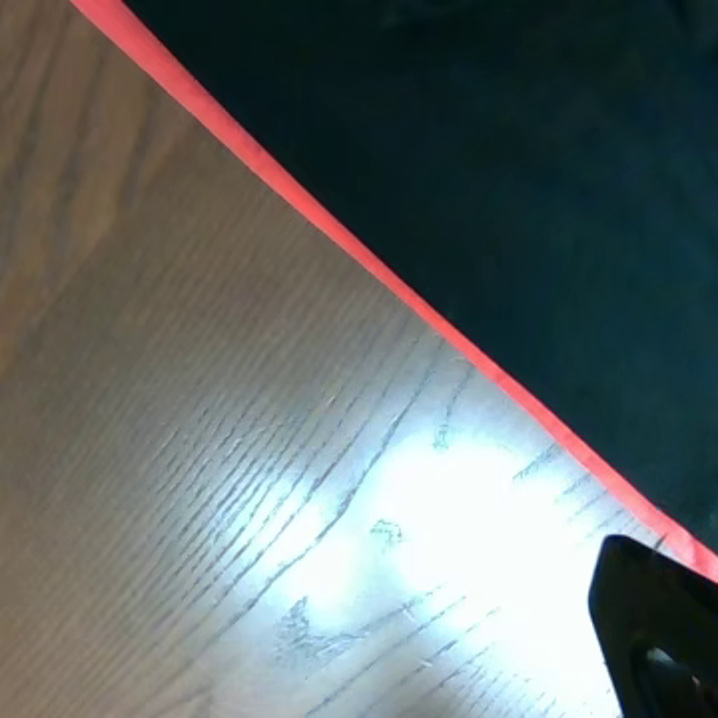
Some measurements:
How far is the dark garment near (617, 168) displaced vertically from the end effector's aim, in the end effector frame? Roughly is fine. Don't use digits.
up: thirty-two millimetres
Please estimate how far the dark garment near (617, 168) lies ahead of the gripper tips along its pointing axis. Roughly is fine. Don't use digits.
one hundred ninety-nine millimetres
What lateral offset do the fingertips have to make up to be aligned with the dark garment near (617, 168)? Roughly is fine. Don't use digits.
right: one hundred forty-one millimetres
